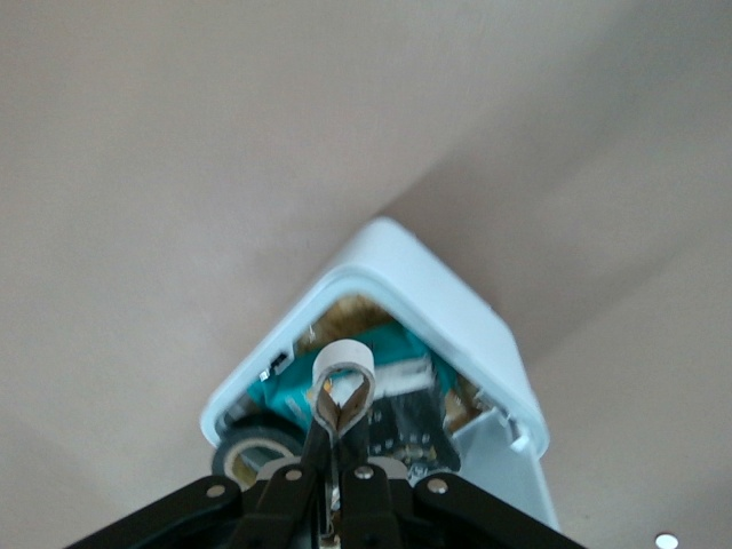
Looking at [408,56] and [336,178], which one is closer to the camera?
[408,56]

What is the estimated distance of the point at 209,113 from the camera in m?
0.308

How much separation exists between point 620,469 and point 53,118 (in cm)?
53.3

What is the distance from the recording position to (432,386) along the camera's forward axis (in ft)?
0.721

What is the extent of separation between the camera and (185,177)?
0.329 m

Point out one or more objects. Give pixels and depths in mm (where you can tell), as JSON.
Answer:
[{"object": "open bin", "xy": [342, 281], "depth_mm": 206}, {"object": "beige rubber band", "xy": [344, 372]}]

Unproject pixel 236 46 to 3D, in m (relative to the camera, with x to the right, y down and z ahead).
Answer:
(-0.087, -0.151, 0.288)

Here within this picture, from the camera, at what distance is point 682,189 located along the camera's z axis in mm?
282

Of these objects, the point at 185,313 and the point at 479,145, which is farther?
the point at 185,313

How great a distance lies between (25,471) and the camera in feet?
1.632

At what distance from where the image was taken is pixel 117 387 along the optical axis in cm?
42.4

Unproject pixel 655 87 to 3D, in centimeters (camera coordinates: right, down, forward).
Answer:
(17.2, -11.3, 26.3)

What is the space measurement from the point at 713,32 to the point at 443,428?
0.877 ft

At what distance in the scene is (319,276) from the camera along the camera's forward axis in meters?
0.344

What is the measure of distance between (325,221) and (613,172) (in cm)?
19.6

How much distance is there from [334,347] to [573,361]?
0.843 feet

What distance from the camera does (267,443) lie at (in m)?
0.255

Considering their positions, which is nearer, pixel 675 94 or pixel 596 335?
pixel 675 94
